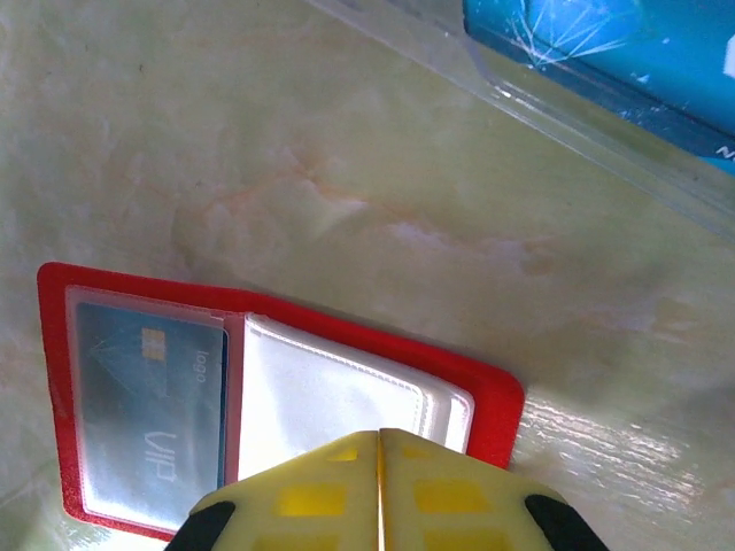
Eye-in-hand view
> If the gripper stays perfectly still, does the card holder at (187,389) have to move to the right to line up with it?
Yes
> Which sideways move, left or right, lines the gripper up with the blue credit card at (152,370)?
Left
